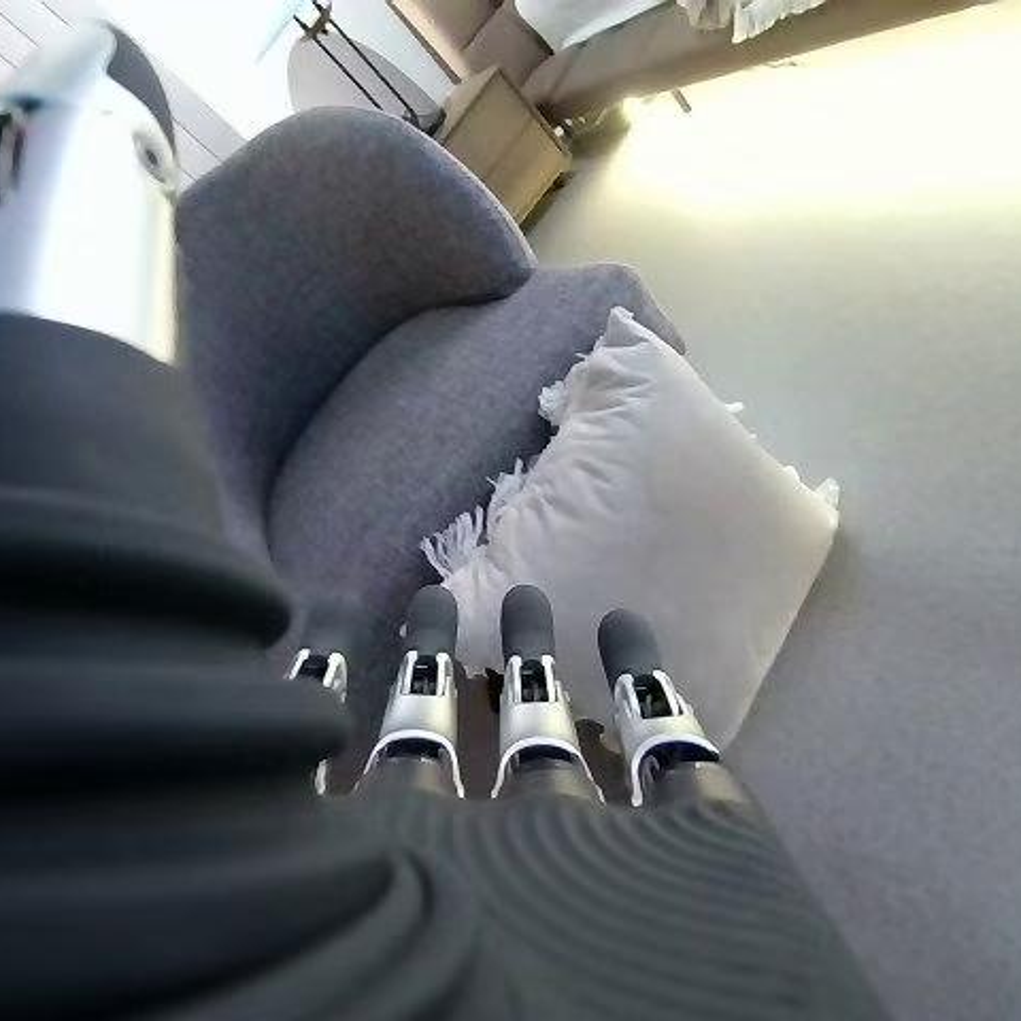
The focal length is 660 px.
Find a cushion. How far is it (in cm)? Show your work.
Position in the image: (654, 509)
Opposite edges: (526, 476), (789, 624)
Apparent span = √((789 − 526)² + (624 − 476)²) = 302 px
Real span ≈ 31.2 cm
Distance from the camera = focal length × real span ÷ apparent span = 660 × 31.2 ÷ 302 = 68.2 cm
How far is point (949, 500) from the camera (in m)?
0.752
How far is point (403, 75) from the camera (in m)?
2.185
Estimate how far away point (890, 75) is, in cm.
117.5
